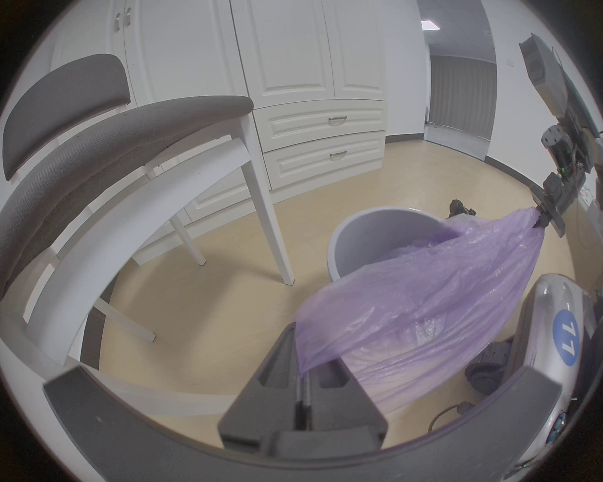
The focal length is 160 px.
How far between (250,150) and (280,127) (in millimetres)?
508

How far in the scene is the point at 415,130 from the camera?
64.71 inches

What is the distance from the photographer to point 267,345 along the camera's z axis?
34.1cm

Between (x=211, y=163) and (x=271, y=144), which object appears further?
(x=271, y=144)

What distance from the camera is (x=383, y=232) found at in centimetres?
29.0

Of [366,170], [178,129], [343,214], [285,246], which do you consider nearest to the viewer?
[178,129]

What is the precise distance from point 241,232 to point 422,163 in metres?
1.430

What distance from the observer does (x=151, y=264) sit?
2.029 ft

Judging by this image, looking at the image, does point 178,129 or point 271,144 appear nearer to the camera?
point 178,129

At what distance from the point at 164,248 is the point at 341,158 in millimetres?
1030

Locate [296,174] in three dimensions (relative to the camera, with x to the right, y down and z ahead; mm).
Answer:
(-25, -334, 766)

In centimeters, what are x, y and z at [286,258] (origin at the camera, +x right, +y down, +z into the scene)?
(-3.5, 4.0, 39.8)

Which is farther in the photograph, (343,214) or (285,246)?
(343,214)

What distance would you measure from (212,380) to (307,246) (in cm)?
48.5

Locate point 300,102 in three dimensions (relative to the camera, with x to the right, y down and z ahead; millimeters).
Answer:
(-4, -586, 556)

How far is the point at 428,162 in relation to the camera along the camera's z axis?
1059 millimetres

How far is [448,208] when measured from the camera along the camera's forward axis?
1.996ft

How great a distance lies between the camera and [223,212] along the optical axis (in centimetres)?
71.4

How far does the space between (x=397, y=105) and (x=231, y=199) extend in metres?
2.020

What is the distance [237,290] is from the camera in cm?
46.8

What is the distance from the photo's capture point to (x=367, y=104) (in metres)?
0.671

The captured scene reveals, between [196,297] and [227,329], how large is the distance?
18.1 cm

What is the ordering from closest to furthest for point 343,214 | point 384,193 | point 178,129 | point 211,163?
point 178,129
point 211,163
point 343,214
point 384,193
